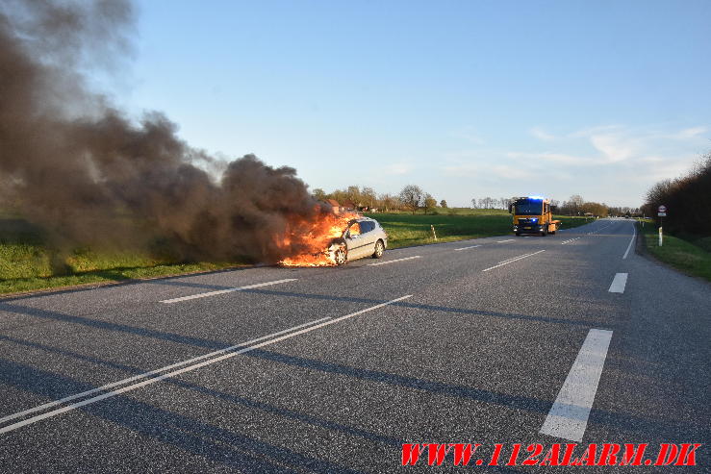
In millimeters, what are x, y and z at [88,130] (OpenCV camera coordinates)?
(-9075, -3637, 15117)

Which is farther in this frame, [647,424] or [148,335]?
[148,335]

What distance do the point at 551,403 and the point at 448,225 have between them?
51674 mm

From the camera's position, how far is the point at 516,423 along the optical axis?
3406 millimetres

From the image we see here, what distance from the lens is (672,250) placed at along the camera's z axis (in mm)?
21641

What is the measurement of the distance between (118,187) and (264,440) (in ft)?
45.6

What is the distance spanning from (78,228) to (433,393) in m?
14.8

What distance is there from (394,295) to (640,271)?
894 centimetres

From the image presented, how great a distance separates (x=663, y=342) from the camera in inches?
220

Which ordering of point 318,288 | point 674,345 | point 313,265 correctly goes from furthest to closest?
point 313,265 > point 318,288 > point 674,345

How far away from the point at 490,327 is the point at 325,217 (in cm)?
897

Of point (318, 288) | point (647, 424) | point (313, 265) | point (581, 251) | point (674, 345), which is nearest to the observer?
point (647, 424)

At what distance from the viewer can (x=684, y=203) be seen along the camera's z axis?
50.7 metres

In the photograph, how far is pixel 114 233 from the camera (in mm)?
15047

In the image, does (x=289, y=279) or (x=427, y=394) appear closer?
(x=427, y=394)

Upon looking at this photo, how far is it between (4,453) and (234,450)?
5.17 ft

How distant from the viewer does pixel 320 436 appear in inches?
125

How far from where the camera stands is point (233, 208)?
1445cm

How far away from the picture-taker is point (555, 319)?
682cm

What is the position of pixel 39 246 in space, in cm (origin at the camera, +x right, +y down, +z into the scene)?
(-1044, 32, 1469)

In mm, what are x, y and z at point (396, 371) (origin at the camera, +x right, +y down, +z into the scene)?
(423, 1376, 4535)

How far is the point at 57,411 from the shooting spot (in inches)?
143

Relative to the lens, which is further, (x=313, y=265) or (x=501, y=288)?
(x=313, y=265)
